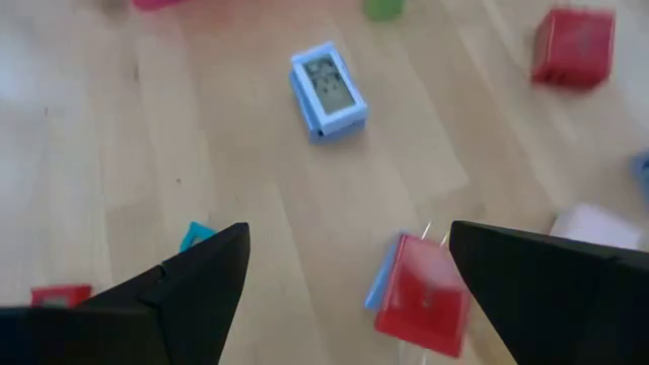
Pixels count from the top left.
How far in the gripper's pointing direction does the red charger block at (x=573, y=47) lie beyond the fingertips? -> about 6.6 inches
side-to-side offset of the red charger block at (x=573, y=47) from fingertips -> 6.9 inches to the right
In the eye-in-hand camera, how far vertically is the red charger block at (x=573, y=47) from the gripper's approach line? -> 2.5 inches up
